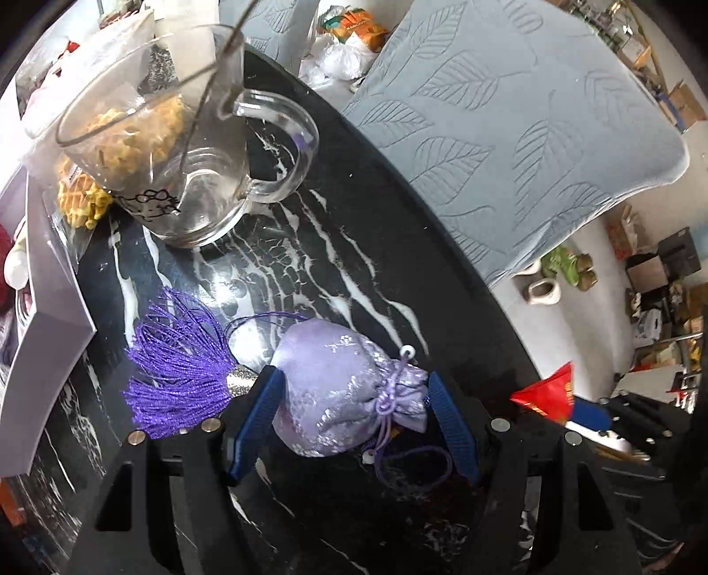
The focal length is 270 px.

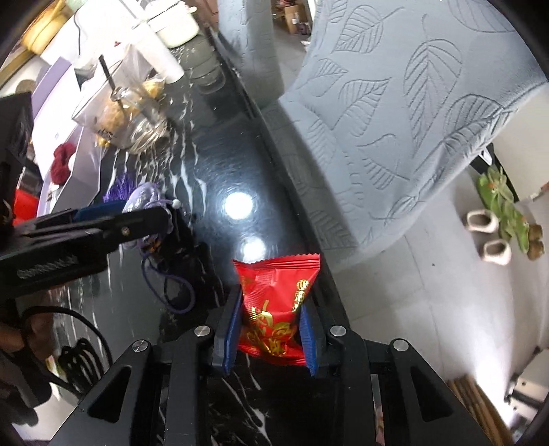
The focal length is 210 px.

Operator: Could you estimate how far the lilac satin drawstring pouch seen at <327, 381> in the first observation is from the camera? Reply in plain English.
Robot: 0.113 m or so.
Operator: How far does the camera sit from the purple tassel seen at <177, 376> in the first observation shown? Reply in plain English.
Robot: About 0.124 m from the camera.
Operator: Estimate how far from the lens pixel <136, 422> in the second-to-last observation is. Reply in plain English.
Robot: Roughly 0.113 m from the viewpoint.
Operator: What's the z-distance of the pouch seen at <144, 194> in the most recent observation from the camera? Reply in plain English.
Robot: It's 0.151 m away.
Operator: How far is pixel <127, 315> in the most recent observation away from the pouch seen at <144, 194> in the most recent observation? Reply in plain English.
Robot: Somewhere around 0.124 m.
